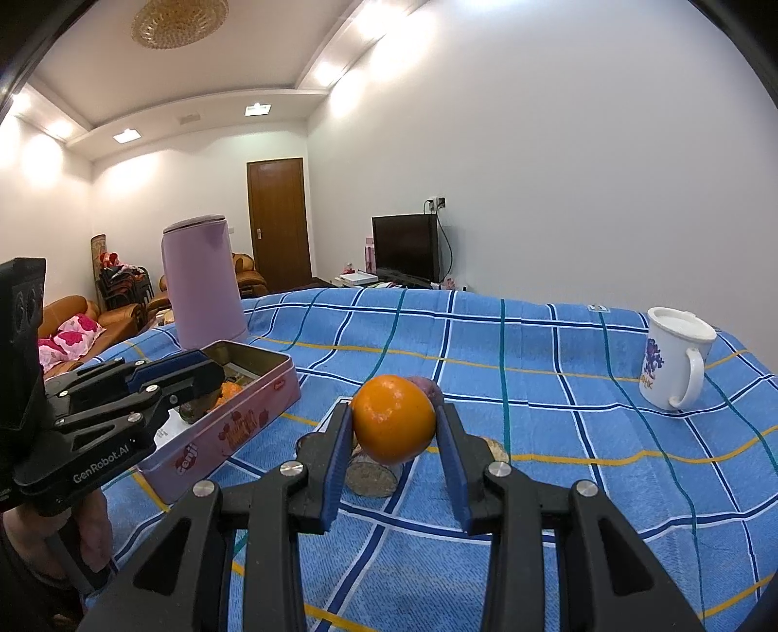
Judging by the image, how wide do you think the orange located at <393, 411> is? [centimetres] No need to be exact. Tell me briefly. Answer: Around 3 cm across.
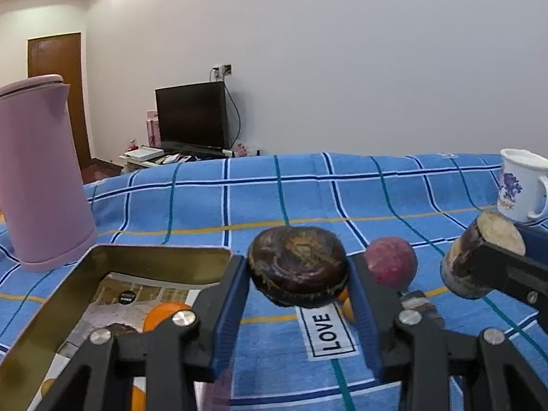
Judging by the image, how wide do you think the dark wrinkly fruit located at <299, 266> is? [centimetres] No need to be exact. Tell me briefly. Answer: Around 4 cm across.
